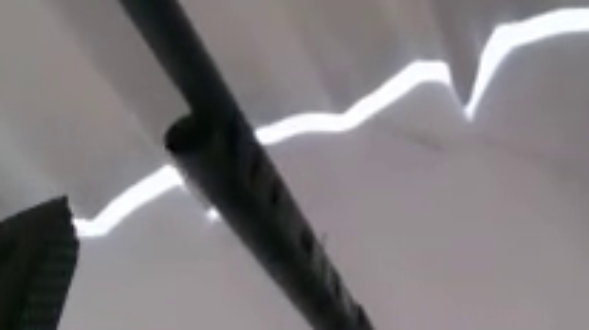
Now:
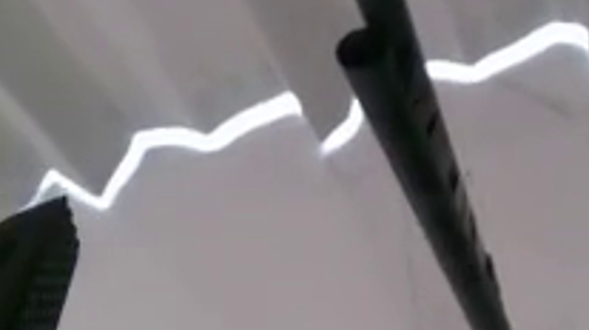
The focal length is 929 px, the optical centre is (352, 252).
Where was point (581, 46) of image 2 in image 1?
[444, 82]
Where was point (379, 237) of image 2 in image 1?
[274, 294]
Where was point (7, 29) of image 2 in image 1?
out of view
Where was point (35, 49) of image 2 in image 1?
out of view
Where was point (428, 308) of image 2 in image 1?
out of view
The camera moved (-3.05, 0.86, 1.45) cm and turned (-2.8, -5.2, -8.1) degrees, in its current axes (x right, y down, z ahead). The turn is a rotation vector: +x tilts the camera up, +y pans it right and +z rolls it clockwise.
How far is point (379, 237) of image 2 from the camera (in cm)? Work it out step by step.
Match in image 1: (274, 294)
Lens distortion: small
Corrected for the turn = (274, 294) rotated by (2.8, 5.2, 8.1) degrees = (356, 243)
Parallax in x = 356 − 379 = -23 px
Pixels from centre = 356 − 352 = 4 px
Depth = (focal length × move right − pixels from centre × move ahead) ÷ parallax = (929 × (-3.05) − 4 × 1.45) ÷ (-23) = (-2833.45 − 5.8) ÷ (-23) = -2839.25 ÷ (-23) = 123.4 cm
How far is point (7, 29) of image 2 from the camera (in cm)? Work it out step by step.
Match in image 1: out of view, so can't triangulate
Estimated depth ≈ 120.5 cm
